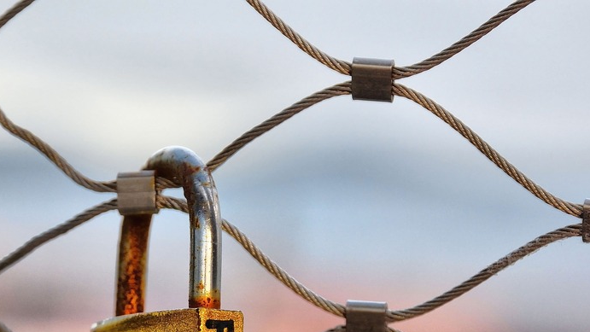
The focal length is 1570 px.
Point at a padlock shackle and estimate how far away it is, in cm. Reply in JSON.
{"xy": [199, 234], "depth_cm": 29.7}
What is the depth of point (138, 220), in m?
0.323
